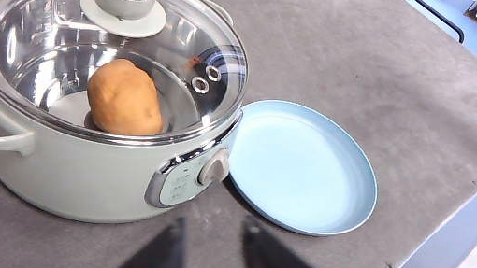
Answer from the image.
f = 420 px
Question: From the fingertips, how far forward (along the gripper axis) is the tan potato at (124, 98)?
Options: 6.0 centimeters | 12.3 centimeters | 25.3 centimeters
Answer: 25.3 centimeters

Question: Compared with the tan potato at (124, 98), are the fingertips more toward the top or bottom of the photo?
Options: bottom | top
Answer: bottom

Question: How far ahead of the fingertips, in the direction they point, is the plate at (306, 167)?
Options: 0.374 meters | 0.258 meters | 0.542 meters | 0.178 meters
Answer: 0.374 meters

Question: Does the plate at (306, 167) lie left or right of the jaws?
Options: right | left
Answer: right

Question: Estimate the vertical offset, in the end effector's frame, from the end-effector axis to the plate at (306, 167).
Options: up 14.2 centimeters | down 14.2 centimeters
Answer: down 14.2 centimeters

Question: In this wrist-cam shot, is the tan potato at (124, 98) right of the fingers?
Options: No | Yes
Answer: No

